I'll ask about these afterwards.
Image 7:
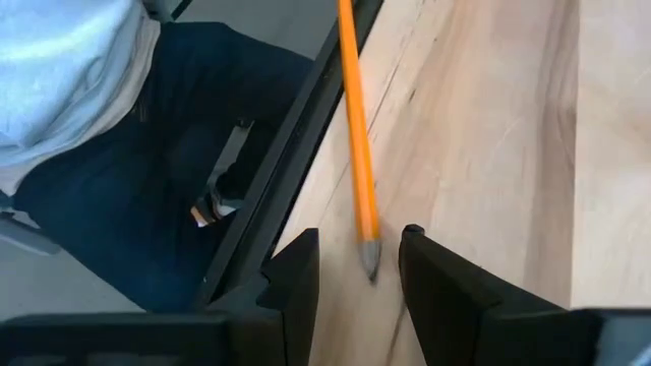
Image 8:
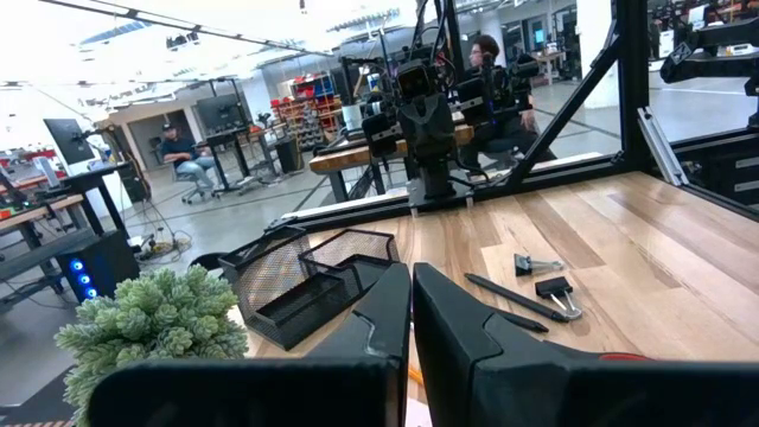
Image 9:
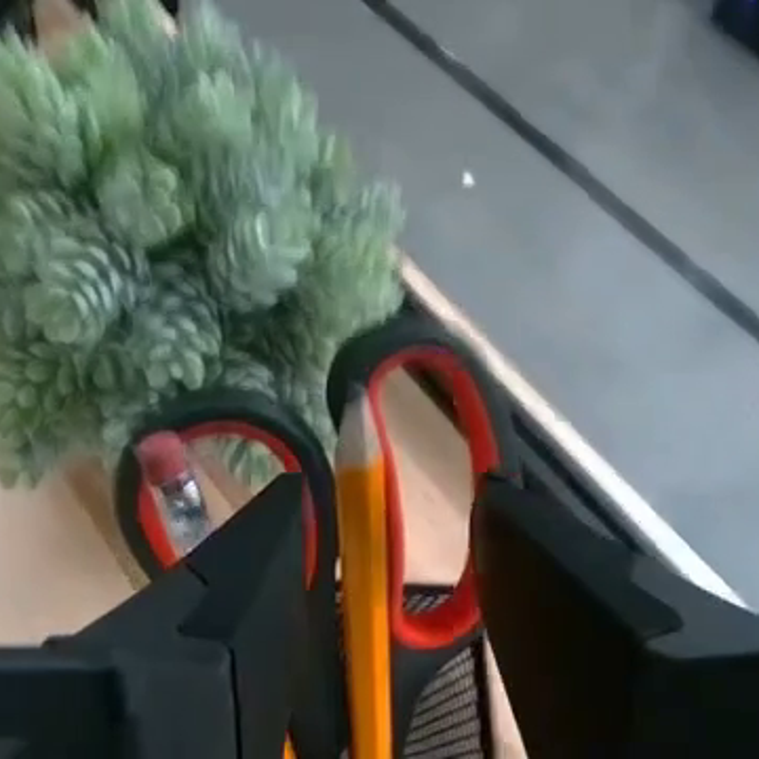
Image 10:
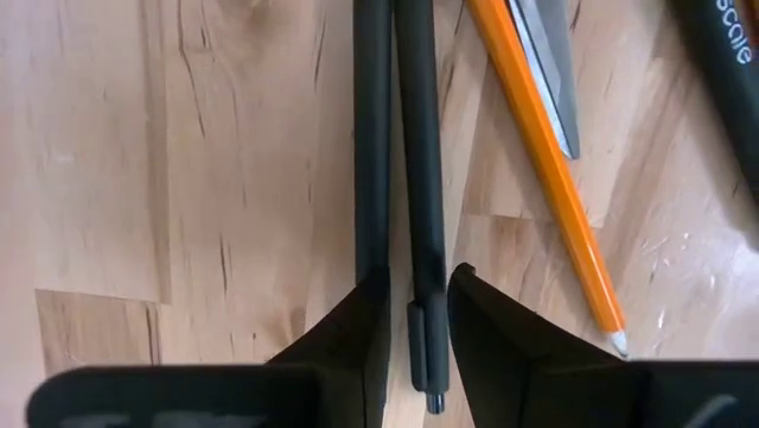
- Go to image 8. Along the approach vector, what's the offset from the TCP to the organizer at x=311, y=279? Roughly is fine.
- 37 centimeters.
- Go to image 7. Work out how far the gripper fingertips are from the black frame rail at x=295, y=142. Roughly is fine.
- 6 centimeters.
